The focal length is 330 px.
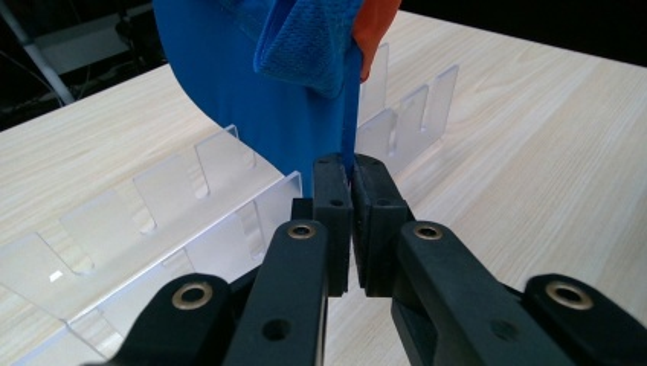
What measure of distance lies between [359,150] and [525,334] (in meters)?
0.165

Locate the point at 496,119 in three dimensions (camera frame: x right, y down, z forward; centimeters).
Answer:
(16.0, -5.7, 30.0)

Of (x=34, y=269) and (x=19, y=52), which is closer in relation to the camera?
(x=34, y=269)

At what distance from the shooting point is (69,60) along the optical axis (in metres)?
1.268

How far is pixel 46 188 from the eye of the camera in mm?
282

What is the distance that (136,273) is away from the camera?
0.208 m

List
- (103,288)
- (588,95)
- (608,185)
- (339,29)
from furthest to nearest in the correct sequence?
1. (588,95)
2. (608,185)
3. (103,288)
4. (339,29)

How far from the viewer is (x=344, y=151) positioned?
0.117 meters

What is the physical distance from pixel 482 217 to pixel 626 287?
0.268 feet

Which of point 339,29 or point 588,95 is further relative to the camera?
point 588,95

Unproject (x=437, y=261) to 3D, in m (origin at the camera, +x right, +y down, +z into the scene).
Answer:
(0.023, 0.016, 0.066)

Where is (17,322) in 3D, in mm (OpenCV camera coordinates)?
(-184, 85, 199)

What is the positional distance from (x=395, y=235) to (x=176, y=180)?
0.158m

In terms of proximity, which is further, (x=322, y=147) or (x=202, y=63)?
(x=202, y=63)

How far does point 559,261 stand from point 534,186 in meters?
0.063

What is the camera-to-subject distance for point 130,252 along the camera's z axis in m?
0.200

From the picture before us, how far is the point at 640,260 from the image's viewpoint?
19.6 cm

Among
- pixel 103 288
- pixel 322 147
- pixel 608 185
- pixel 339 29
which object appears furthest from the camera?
pixel 608 185

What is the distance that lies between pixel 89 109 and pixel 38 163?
9.3 centimetres

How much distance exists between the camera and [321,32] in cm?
11.0

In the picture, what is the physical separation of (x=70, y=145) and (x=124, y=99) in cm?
8.5

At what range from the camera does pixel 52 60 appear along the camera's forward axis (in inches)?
48.81

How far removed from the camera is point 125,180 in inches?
11.09
